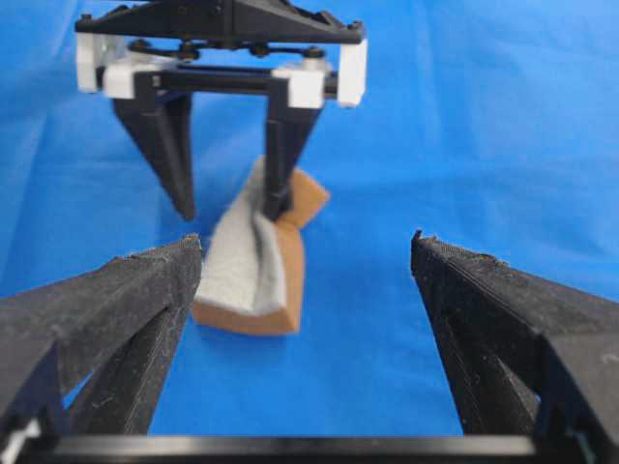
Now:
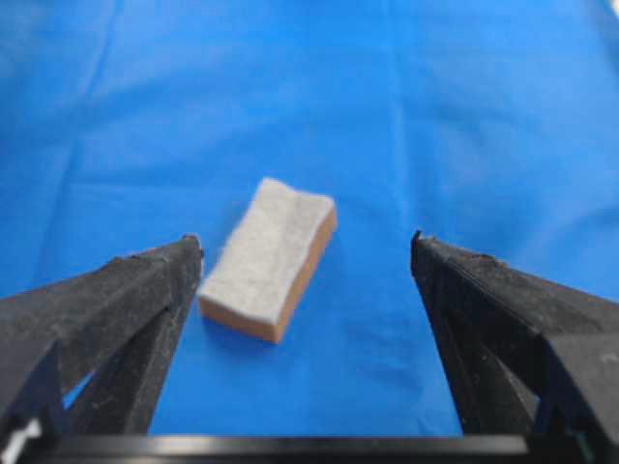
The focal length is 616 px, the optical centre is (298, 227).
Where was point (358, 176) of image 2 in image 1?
[369, 140]
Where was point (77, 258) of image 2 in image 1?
[51, 255]
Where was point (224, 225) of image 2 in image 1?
[216, 207]
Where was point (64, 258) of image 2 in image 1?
[36, 255]
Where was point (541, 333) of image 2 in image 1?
on the gripper
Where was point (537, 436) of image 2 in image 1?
on the gripper
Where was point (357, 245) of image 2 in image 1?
[370, 224]
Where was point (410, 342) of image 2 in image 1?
hidden
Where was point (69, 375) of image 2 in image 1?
on the gripper
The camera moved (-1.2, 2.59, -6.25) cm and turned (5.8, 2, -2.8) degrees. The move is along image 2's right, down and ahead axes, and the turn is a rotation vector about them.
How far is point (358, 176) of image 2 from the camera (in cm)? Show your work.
In image 1: (369, 140)
Lens distortion: small
Corrected for the turn = (369, 140) rotated by (-5.8, -2, 2.8) degrees = (349, 206)
Shift in y = 206 − 176 = 30 px
Pixels from centre = 206 − 227 = -21 px
Depth = (focal length × move down − pixels from centre × move ahead) / shift = (616 × 2.59 − (-21) × (-6.25)) / 30 = (1595.44 − 131.25) / 30 = 1464.19 / 30 = 48.8 cm
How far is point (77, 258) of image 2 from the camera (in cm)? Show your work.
In image 1: (51, 255)
Lens distortion: small
Corrected for the turn = (51, 255) rotated by (-5.8, -2, 2.8) degrees = (21, 306)
Shift in x = 21 − 77 = -56 px
Pixels from centre = 21 − 298 = -277 px
Depth = (focal length × move right − pixels from centre × move ahead) / shift = (616 × (-1.2) − (-277) × (-6.25)) / (-56) = (-739.2 − 1731.25) / (-56) = -2470.45 / (-56) = 44.1 cm
